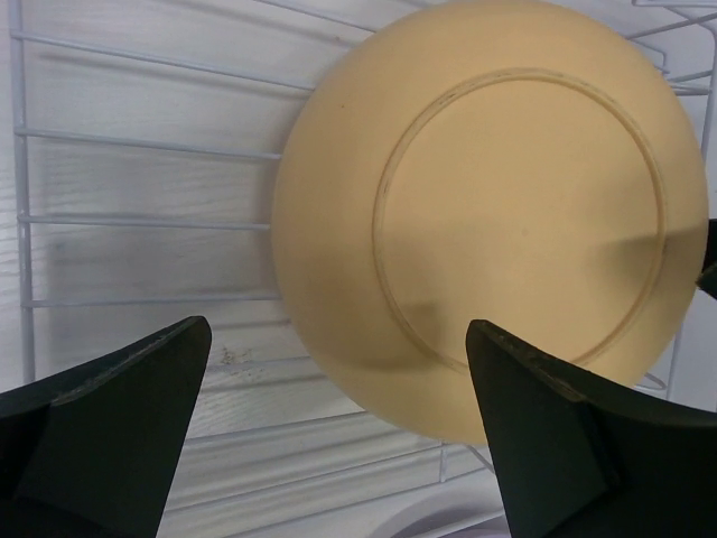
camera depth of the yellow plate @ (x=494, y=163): 16 cm
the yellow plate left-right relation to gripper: right
